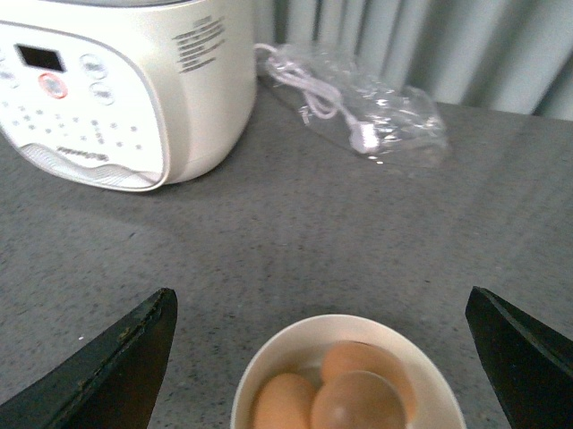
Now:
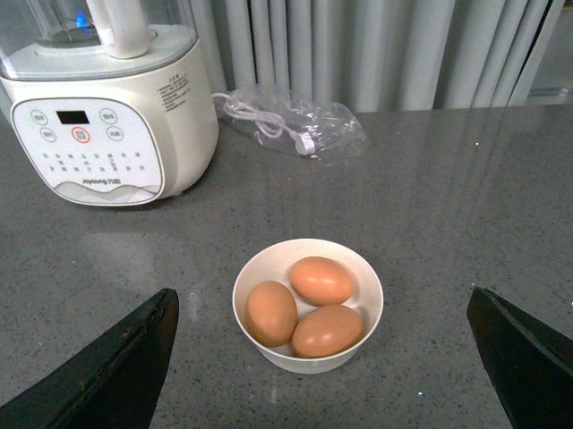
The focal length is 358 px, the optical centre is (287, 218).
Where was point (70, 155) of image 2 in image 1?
[39, 111]
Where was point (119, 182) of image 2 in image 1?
[106, 160]
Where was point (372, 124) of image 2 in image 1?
[452, 123]
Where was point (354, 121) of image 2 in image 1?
[434, 119]
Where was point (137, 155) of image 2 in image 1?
[133, 129]
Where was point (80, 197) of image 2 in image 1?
[53, 166]
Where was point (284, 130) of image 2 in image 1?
[339, 112]
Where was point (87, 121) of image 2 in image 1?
[62, 69]
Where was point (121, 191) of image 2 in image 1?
[109, 171]
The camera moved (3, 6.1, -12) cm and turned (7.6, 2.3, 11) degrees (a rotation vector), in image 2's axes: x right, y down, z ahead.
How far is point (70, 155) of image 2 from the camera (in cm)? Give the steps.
Match in image 1: (39, 111)
Lens distortion: small
Corrected for the turn = (39, 111) rotated by (-7.6, -2.3, -11) degrees = (11, 209)
Shift in x = 11 − 70 = -59 px
Pixels from centre = 11 − 287 = -276 px
Depth = (focal length × move right − pixels from centre × move ahead) / shift = (358 × 3 − (-276) × (-12)) / (-59) = (1074 − 3312) / (-59) = -2238 / (-59) = 37.9 cm
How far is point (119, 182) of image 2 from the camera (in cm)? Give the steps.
Match in image 1: (106, 160)
Lens distortion: small
Corrected for the turn = (106, 160) rotated by (-7.6, -2.3, -11) degrees = (85, 244)
Shift in y = 244 − 182 = 62 px
Pixels from centre = 244 − 218 = 26 px
Depth = (focal length × move down − pixels from centre × move ahead) / shift = (358 × 6.1 − 26 × (-12)) / 62 = (2183.8 − (-312)) / 62 = 2495.8 / 62 = 40.3 cm
